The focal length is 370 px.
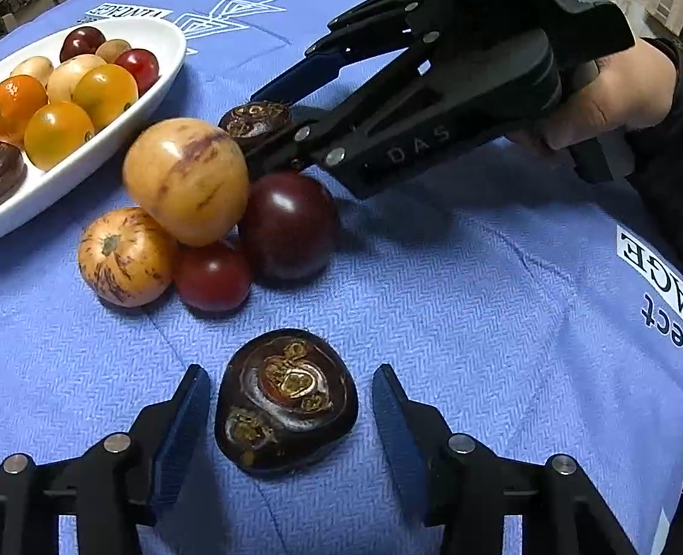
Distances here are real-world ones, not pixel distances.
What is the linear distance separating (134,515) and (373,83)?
5.59 inches

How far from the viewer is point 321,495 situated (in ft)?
0.343

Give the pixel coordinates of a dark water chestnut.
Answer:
(285, 402)

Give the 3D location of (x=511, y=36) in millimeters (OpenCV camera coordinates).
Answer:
(54, -71, 84)

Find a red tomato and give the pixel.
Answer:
[211,277]

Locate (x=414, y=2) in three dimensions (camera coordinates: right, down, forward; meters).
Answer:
(0.038, -0.125, 0.131)

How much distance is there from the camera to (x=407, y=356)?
13.4 centimetres

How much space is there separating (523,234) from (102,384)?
20.1 centimetres

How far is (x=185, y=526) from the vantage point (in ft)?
0.301

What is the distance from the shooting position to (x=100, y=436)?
101 mm

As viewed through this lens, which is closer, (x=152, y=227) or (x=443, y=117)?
(x=443, y=117)

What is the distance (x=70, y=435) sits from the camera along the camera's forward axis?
0.098 metres

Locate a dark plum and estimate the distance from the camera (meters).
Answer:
(288,226), 0.118 meters

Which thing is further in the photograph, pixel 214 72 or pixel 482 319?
pixel 214 72

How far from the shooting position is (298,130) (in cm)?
13.7

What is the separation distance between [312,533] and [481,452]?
0.064 meters

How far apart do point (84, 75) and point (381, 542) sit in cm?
25.5

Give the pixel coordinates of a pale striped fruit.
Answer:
(187, 178)

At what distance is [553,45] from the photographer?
8.4 centimetres

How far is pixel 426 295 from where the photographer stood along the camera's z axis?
0.148 meters

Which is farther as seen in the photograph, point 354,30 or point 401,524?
point 354,30
